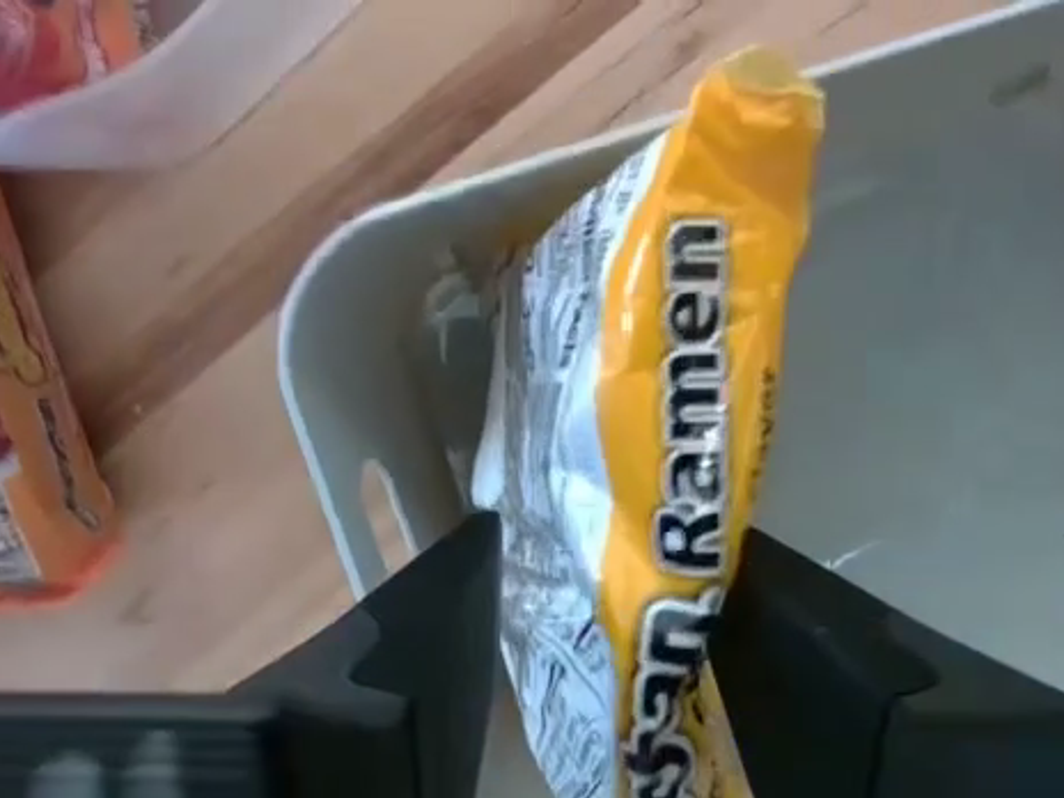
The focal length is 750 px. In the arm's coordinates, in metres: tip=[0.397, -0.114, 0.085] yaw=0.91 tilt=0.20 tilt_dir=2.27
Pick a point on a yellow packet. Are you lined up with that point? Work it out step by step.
Yellow packet: pixel (663, 434)
Going straight down, the gripper lands at: (610, 548)
Gap right in the image ≈ 0.001 m
Gap up in the image ≈ 0.023 m
Image right, in the arm's axes = (cos(yaw), sin(yaw)) = (cos(0.91), sin(0.91)) = (0.614, 0.790)
Image up, in the arm's axes = (-sin(yaw), cos(yaw)) = (-0.790, 0.614)
Move = gap right × image right + gap up × image up = 0.001 × (0.614, 0.790) + 0.023 × (-0.790, 0.614) = (-0.018, 0.015) m
Target = tip + move = (0.397, -0.114) + (-0.018, 0.015) = (0.379, -0.099) m
Length of the move = √((-0.018)² + 0.015²) = 0.023 m
Lined up (within 0.02 m)? 0.023 ≥ 0.02, so no
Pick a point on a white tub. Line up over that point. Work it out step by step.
White tub: pixel (998, 390)
Going straight down, the gripper lands at: (610, 548)
Gap right in the image ≈ 0.116 m
Gap up in the image ≈ 0.013 m
Image right, in the arm's axes = (cos(yaw), sin(yaw)) = (cos(0.91), sin(0.91)) = (0.614, 0.790)
Image up, in the arm's axes = (-sin(yaw), cos(yaw)) = (-0.790, 0.614)
Move = gap right × image right + gap up × image up = 0.116 × (0.614, 0.790) + 0.013 × (-0.790, 0.614) = (0.061, 0.100) m
Target = tip + move = (0.397, -0.114) + (0.061, 0.100) = (0.458, -0.014) m
Length of the move = √(0.061² + 0.100²) = 0.117 m
Lined up before the move (within 0.02 m)? 0.117 ≥ 0.02, so no
